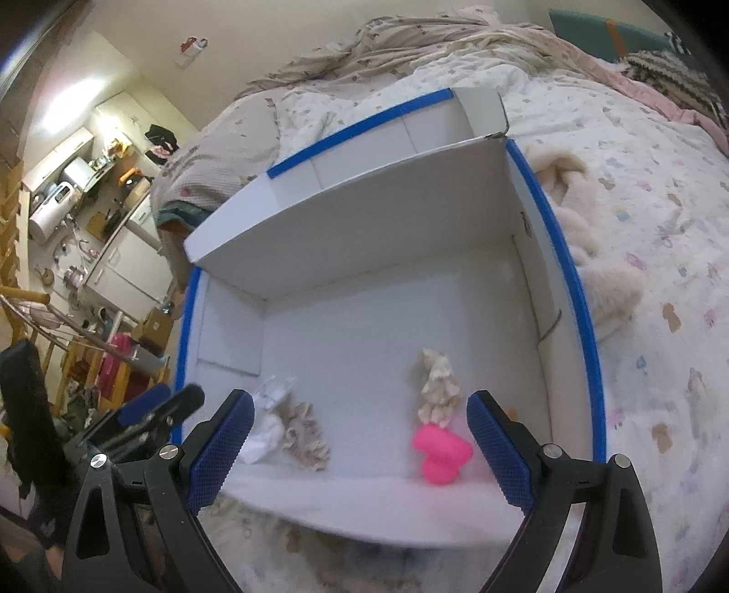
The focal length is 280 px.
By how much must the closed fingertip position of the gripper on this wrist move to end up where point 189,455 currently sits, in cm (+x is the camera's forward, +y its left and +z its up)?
(-6.4, 5.3, -0.5)

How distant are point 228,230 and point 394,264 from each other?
0.758 ft

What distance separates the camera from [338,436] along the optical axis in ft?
0.85

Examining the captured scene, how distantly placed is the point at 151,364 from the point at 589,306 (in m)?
1.90

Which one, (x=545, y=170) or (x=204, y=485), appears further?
(x=545, y=170)

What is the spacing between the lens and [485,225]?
0.744 feet

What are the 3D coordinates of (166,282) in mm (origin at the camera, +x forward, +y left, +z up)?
(2233, 1901, 330)

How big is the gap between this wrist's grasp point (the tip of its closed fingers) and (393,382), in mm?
130

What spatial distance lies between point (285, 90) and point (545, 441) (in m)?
1.35

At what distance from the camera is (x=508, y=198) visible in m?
0.19

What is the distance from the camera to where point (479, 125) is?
248mm

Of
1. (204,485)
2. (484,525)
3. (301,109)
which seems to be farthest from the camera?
(301,109)

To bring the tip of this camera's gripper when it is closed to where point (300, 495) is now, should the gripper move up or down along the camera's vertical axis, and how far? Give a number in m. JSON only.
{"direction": "down", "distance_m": 0.098}

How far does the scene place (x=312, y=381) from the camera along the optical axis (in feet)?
0.98

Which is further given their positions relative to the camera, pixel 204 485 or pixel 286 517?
pixel 286 517

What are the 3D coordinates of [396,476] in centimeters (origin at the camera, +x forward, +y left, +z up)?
(21.9, -3.1, -14.2)

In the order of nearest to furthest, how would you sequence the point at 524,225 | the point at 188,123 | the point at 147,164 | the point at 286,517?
1. the point at 286,517
2. the point at 524,225
3. the point at 147,164
4. the point at 188,123

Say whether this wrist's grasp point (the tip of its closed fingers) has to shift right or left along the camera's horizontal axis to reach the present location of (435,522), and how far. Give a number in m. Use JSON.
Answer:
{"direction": "right", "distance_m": 0.038}

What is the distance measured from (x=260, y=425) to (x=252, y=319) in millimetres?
144

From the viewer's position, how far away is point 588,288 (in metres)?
0.16

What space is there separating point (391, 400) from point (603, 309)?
0.20m

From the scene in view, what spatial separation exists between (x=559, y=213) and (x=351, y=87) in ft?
3.83

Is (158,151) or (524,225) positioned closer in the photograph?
(524,225)

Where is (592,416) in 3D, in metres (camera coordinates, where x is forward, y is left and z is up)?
(0.085, -0.100, -0.043)

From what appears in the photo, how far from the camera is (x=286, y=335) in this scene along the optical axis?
0.34m

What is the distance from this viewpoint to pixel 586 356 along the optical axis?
0.09m

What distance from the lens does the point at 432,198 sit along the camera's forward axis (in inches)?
8.03
